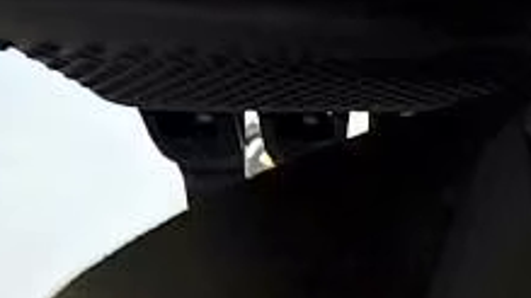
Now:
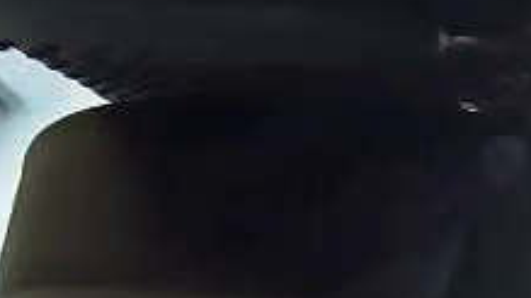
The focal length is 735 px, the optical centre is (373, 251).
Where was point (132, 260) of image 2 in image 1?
moved
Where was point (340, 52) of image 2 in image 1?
on the gripper
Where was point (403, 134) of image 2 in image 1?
moved
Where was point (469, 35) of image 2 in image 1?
on the gripper
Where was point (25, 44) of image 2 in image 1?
on the gripper
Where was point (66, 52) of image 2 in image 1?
on the gripper
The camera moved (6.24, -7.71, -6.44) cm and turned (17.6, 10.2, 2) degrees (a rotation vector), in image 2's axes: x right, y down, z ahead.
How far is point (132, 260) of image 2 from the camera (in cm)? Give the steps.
In image 1: it moved, so can't triangulate
Depth ≈ 9.8 cm
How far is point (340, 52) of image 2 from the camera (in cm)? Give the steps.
In image 1: it moves with the camera, so can't triangulate
Depth ≈ 7.0 cm
